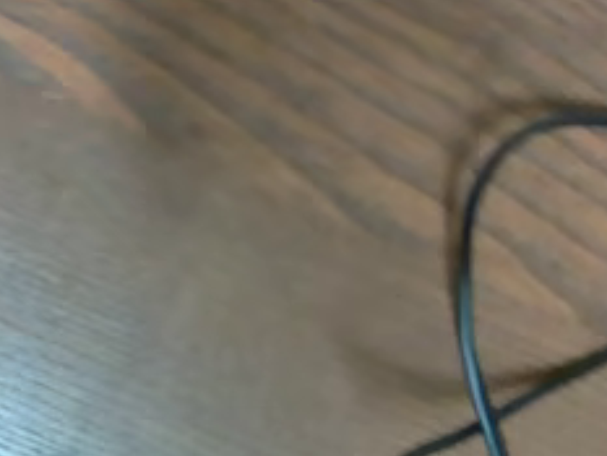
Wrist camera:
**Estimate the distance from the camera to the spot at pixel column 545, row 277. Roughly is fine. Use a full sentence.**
The camera is separated from the spot at pixel column 545, row 277 by 30 cm.

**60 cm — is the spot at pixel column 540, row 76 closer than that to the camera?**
Yes.

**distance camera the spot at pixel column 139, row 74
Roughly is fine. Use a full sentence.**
In this image, the depth of the spot at pixel column 139, row 74 is roughly 27 cm.

